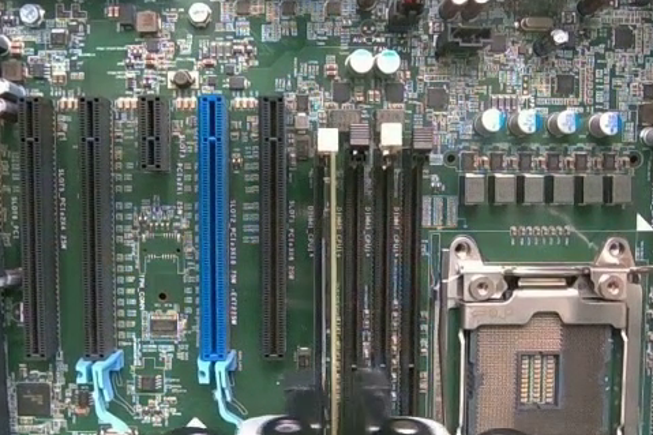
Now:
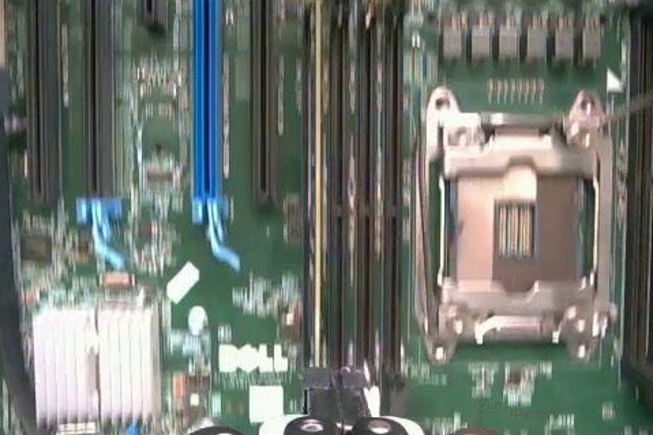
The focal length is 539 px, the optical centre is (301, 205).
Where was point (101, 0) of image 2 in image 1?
[100, 143]
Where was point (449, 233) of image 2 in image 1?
[469, 384]
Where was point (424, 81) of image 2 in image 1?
[443, 223]
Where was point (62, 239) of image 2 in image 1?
[60, 390]
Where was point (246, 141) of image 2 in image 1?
[254, 288]
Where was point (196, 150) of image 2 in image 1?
[203, 300]
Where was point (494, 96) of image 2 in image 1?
[517, 238]
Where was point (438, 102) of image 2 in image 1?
[458, 249]
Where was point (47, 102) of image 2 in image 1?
[43, 252]
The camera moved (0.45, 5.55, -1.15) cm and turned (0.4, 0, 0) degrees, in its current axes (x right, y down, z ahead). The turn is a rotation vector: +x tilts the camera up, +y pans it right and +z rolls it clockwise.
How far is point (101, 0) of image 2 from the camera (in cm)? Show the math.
In image 1: (100, 143)
Lens distortion: small
Without the rotation = (100, 143) rotated by (-0.4, 0, 0) degrees = (100, 147)
Parallax in y = 147 - 0 = 147 px
Pixels from centre = 147 - 205 = -58 px
Depth = (focal length × move down - pixels from centre × move ahead) / parallax = (539 × 5.55 - (-58) × (-1.15)) / 147 = (2991.45 - 66.7) / 147 = 2924.75 / 147 = 19.9 cm
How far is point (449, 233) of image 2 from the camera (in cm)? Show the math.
In image 1: (469, 384)
Lens distortion: small
Without the rotation = (469, 384) rotated by (-0.4, 0, 0) degrees = (469, 388)
Parallax in y = 388 - 233 = 155 px
Pixels from centre = 388 - 205 = 183 px
Depth = (focal length × move down - pixels from centre × move ahead) / parallax = (539 × 5.55 - 183 × (-1.15)) / 155 = (2991.45 - (-210.45)) / 155 = 3201.9 / 155 = 20.7 cm
